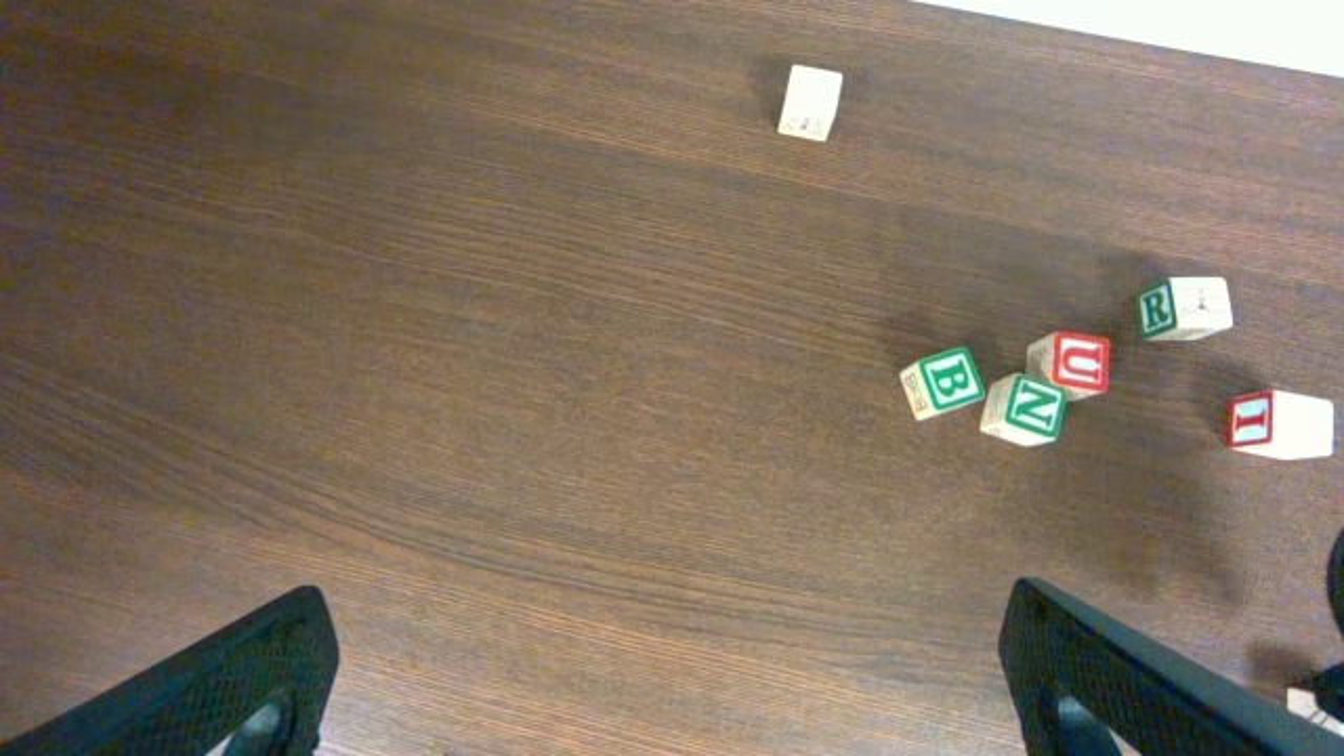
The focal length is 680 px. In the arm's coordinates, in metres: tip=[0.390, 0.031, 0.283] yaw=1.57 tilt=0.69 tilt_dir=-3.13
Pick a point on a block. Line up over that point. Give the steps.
Block: at (1282, 421)
Spot straight below the gripper: (677, 563)
Gap right in the picture ≈ 0.324 m
Gap up in the picture ≈ 0.076 m
Picture right, in the arm's axes = (cos(yaw), sin(yaw)) = (cos(1.57), sin(1.57)) = (0.001, 1.000)
Picture up, in the arm's axes = (-sin(yaw), cos(yaw)) = (-1.000, 0.001)
Move = gap right · picture right + gap up · picture up = 0.324 · (0.001, 1.000) + 0.076 · (-1.000, 0.001) = (-0.076, 0.324) m
Goal = tip + move = (0.390, 0.031) + (-0.076, 0.324) = (0.314, 0.355) m
Length of the move = √((-0.076)² + 0.324²) = 0.333 m
Lined up to begin with (within 0.02 m)? 0.333 ≥ 0.02, so no
